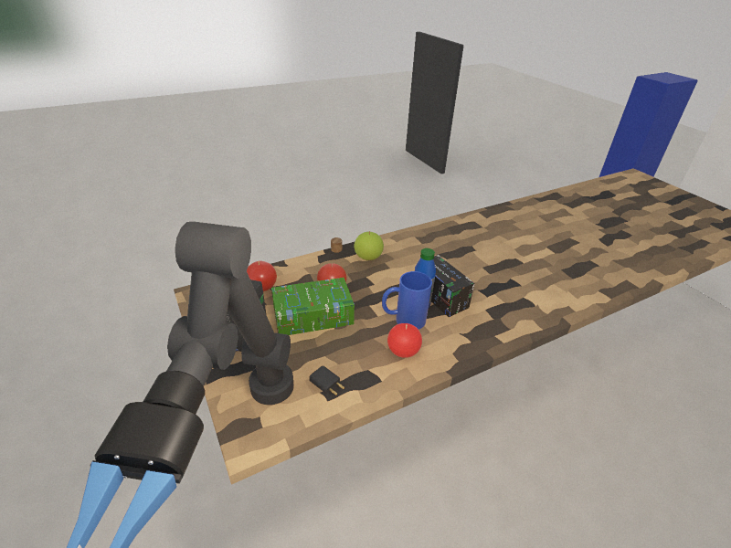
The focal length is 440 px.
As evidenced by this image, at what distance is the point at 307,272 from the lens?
114.1 centimetres

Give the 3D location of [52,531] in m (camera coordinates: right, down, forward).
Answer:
(-0.873, 0.718, 1.234)

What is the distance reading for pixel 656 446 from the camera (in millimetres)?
1504

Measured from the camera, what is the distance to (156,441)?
0.449 meters

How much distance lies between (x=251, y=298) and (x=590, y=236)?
3.632 ft

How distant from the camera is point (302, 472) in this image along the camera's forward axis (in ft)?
4.564

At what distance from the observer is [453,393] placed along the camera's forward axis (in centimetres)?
165.4

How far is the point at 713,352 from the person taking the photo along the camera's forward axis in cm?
186.5

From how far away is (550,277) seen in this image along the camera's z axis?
1158 mm

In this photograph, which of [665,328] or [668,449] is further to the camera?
[665,328]

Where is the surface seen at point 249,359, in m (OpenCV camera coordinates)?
(-0.198, 0.146, 0.758)

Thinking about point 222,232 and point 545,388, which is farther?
point 545,388

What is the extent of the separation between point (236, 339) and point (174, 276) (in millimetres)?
1724

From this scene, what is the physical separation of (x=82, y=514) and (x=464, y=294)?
2.594 feet

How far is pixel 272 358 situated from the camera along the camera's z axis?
74.9cm

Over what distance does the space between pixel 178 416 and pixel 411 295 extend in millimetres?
550

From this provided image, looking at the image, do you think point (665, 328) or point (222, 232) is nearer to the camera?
point (222, 232)
